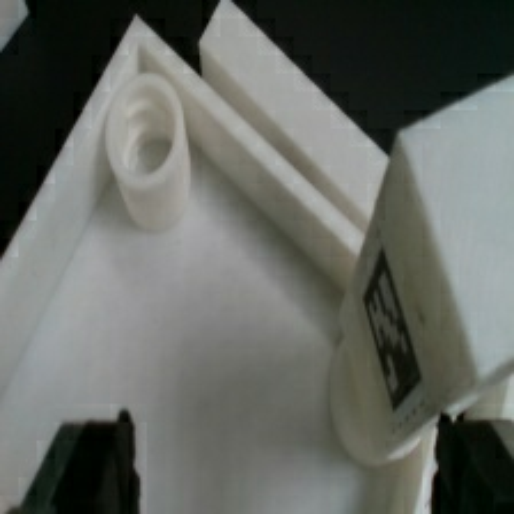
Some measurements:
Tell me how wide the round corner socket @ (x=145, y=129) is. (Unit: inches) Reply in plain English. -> In reality, the round corner socket @ (x=145, y=129) is 1.3 inches wide.
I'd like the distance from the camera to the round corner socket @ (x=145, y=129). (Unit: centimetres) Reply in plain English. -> The distance from the camera to the round corner socket @ (x=145, y=129) is 16.9 centimetres.
